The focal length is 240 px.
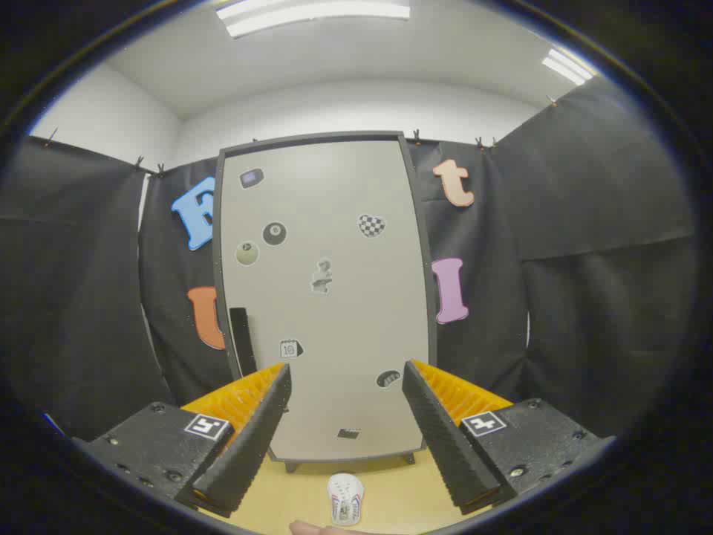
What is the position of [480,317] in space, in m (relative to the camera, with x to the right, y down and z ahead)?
(0.608, 0.270, 1.051)

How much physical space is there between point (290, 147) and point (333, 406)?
1.974 feet

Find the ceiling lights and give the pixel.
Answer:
(313, 13)

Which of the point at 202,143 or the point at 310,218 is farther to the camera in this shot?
the point at 202,143

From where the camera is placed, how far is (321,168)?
43.0 cm

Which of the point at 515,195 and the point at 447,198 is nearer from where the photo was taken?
the point at 515,195

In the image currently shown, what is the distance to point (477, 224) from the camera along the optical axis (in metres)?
1.071

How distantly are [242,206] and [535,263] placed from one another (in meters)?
1.056

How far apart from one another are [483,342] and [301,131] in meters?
1.882

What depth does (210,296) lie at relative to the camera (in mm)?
958

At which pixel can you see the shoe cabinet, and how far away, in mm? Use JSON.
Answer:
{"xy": [322, 297], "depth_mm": 413}

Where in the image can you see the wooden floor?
[301,495]

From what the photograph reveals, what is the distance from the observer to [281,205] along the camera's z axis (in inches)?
16.49

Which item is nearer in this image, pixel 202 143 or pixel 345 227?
pixel 345 227

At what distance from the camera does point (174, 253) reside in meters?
0.967

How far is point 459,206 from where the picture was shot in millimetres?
1105

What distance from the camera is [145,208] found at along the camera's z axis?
94.8cm

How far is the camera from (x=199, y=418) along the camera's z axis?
5.9 centimetres

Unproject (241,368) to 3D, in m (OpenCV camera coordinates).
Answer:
(-0.207, 0.209, 0.371)

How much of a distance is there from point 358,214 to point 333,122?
1491mm
